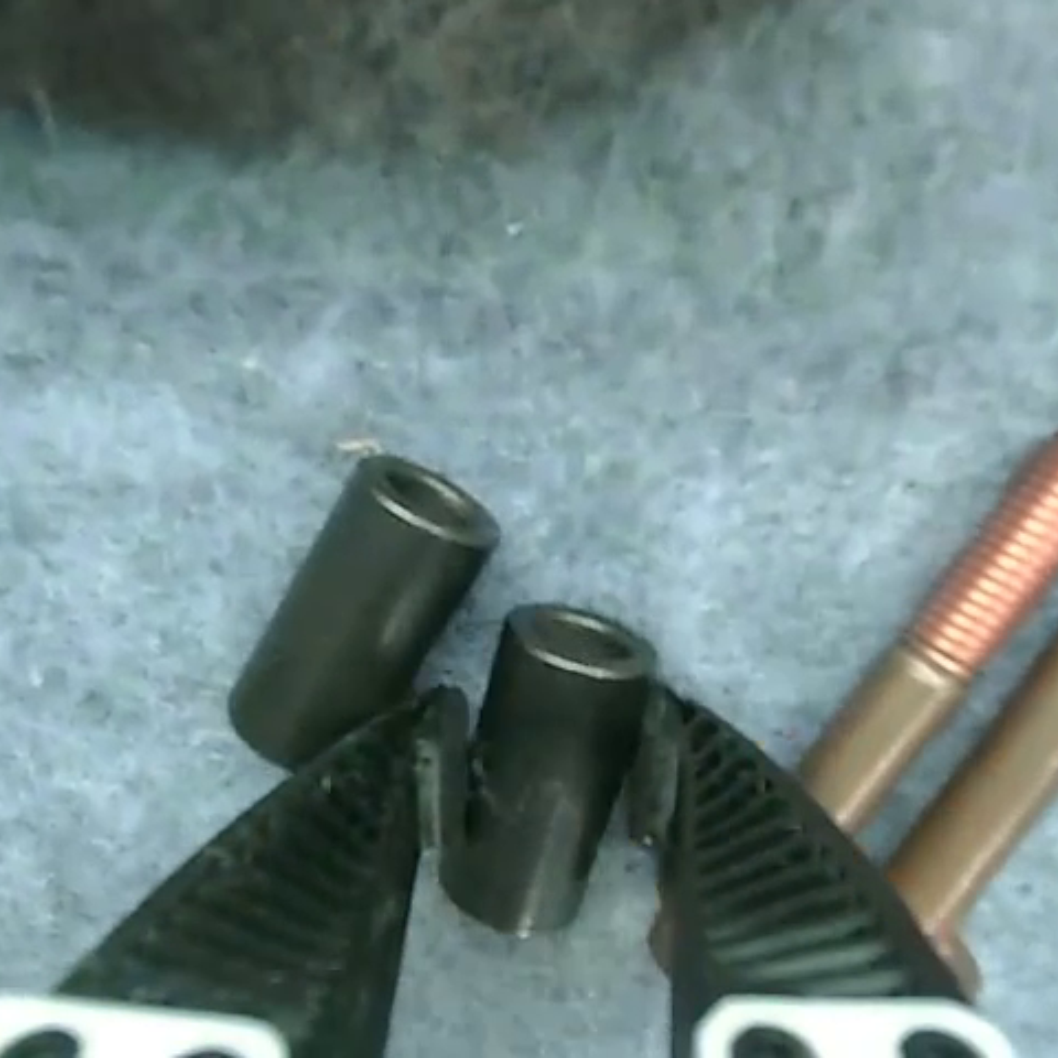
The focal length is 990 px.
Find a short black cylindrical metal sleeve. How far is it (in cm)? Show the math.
Position in the image: (402, 545)
Opposite edges: (273, 762), (442, 478)
Size in the image = √((442 - 273)² + (762 - 478)²) = 330 px
Physical size ≈ 3.7 cm
Distance = focal length · physical size / size in the image = 990 · 3.7 / 330 = 11.1 cm
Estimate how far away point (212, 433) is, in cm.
11.7
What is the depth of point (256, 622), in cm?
12.3
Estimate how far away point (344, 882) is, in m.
0.09
